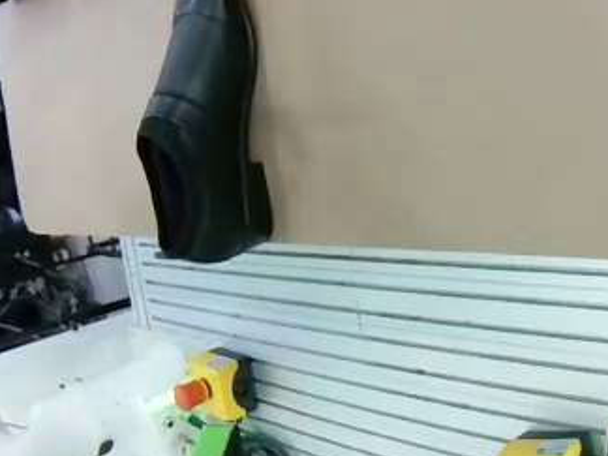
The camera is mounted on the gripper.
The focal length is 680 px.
- From the camera's viewpoint, is the point at [229, 411] closer in than the point at [408, 244]? (Y/N)
- N
- Give the depth of the point at [492, 336] relative to the camera.
- Roughly 62.4 cm from the viewpoint.
- Figure out whether the point at [77, 94] or the point at [423, 380] is nearer the camera.
- Looks like the point at [423, 380].
- how far is it the point at [408, 244] to the point at [167, 411]
- My estimate is 59.9 cm.
- What is the true 3D distance from the point at [492, 336] to the point at [423, 380]?
- Estimated: 11.0 cm.
- Checking: how far is the point at [167, 411] from my camera right now?
- Looks like 96.2 cm.
- Using depth, how far is the point at [94, 203] from the point at [77, 94]?
- Looks like 14.0 cm.
- What is the depth value of the point at [94, 203]?
- Approximately 85.5 cm.
